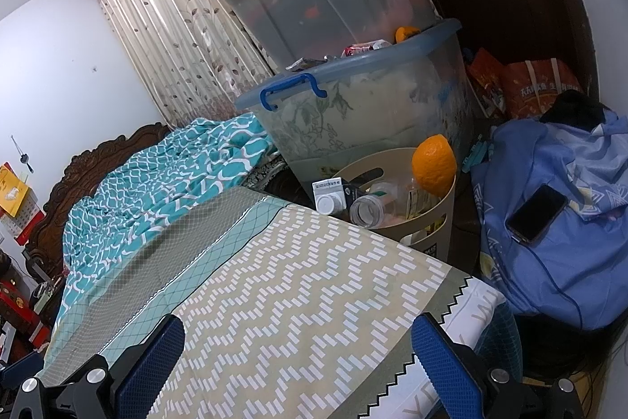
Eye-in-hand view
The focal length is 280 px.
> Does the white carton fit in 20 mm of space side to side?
No.
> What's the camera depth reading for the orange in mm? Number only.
332
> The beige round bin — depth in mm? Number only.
325
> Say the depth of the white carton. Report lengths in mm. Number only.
374
